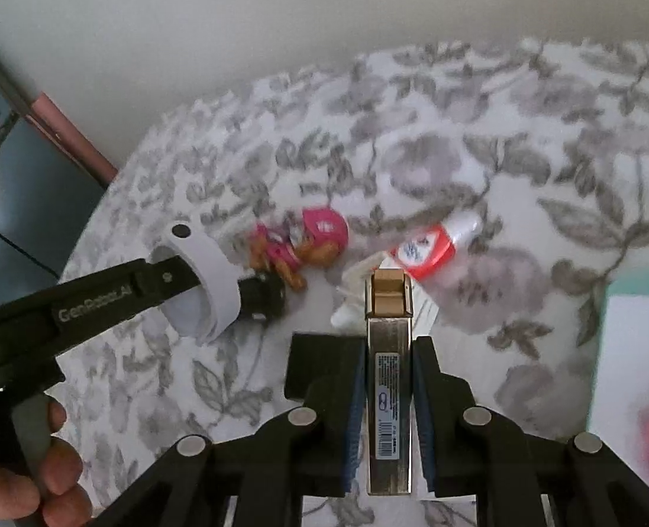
> I'd like the distance from the camera to the point at (505,403). Measure in cm.
Around 16.4 cm
> So how much further back is the point at (80,259) than the point at (397,242), then? Measure in cm.
Around 35.3 cm
> Estimate the distance that separates the point at (264,326) and the point at (148,254). Measure in cm.
Around 25.3 cm
> The point at (148,254) further away than the point at (545,404)? (yes/no)
Yes
